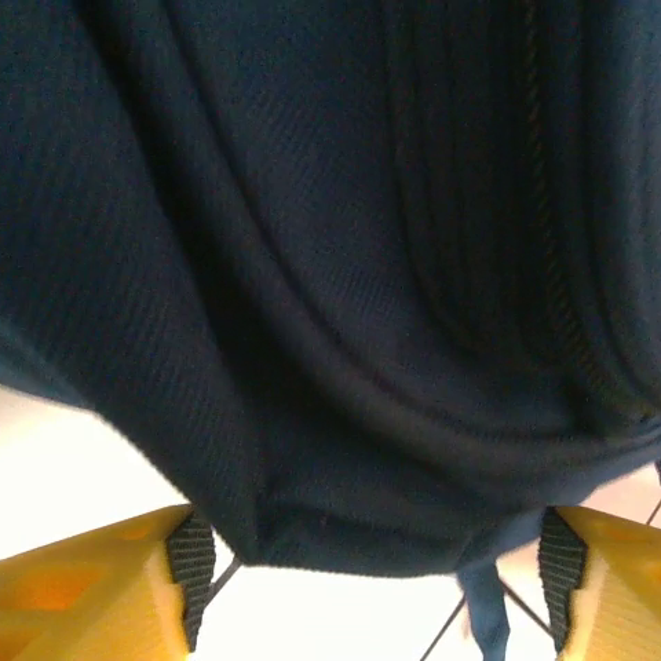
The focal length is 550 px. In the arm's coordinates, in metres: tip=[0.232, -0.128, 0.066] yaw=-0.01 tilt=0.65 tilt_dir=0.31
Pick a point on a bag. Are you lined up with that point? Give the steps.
Bag: pixel (402, 271)
Where the gripper would land, going straight down: (241, 418)
Gap right in the image: about -0.003 m
Gap up in the image: about 0.047 m
Image right, in the arm's axes = (cos(yaw), sin(yaw)) = (cos(-0.01), sin(-0.01)) = (1.000, -0.010)
Image up, in the arm's axes = (-sin(yaw), cos(yaw)) = (0.010, 1.000)
Move = gap right * image right + gap up * image up = -0.003 * (1.000, -0.010) + 0.047 * (0.010, 1.000) = (-0.003, 0.047) m
Goal = tip + move = (0.232, -0.128) + (-0.003, 0.047) = (0.229, -0.081) m
Length of the move = sqrt((-0.003)^2 + 0.047^2) = 0.047 m
Lined up (within 0.02 m)? 0.047 >= 0.02, so no
